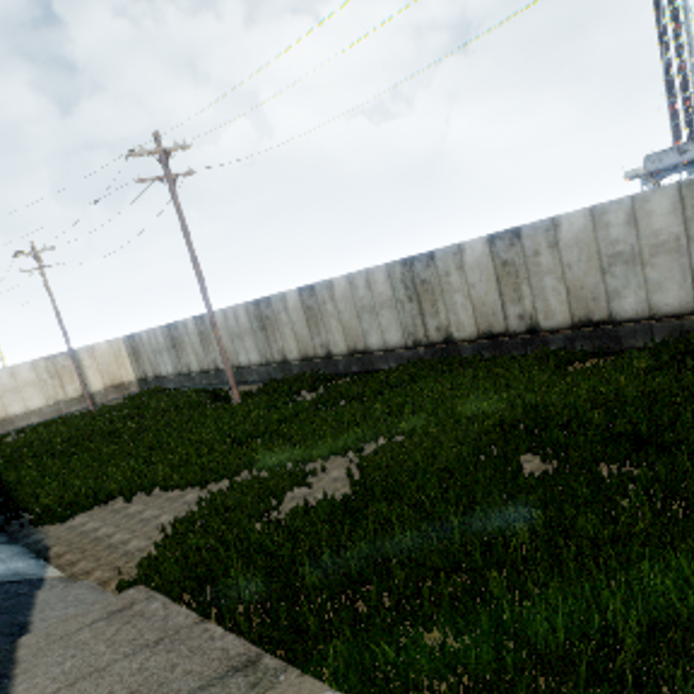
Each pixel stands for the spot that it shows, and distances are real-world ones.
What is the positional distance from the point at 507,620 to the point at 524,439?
7.09 meters

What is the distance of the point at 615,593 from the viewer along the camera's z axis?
21.9ft

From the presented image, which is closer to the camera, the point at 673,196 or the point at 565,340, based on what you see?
the point at 673,196

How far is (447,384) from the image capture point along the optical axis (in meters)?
20.4

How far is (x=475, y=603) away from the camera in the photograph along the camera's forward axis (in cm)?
766

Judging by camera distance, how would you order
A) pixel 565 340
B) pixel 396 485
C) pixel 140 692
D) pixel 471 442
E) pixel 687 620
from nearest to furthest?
pixel 687 620 → pixel 140 692 → pixel 396 485 → pixel 471 442 → pixel 565 340

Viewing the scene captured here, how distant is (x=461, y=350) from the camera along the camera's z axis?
24681mm

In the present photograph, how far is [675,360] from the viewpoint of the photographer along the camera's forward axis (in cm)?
1595

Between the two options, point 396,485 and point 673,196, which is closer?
point 396,485

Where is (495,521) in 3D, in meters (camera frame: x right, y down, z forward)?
(1.87, 2.23, 9.43)

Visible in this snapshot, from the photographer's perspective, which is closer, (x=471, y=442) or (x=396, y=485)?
(x=396, y=485)

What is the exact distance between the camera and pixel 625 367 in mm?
16529

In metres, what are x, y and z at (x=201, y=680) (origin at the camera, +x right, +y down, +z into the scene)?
(-1.26, 2.89, 6.30)

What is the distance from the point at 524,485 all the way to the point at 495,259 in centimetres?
1260

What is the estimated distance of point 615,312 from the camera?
19662 mm

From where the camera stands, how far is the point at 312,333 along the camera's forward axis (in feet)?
105

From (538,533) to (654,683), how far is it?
136 inches

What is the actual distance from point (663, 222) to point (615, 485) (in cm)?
976

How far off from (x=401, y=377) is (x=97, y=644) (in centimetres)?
1665

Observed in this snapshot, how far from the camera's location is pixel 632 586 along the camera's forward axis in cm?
650

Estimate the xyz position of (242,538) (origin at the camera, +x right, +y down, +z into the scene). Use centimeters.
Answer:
(-158, 292, 1135)

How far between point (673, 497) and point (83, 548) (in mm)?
10912

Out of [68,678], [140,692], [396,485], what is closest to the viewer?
[140,692]
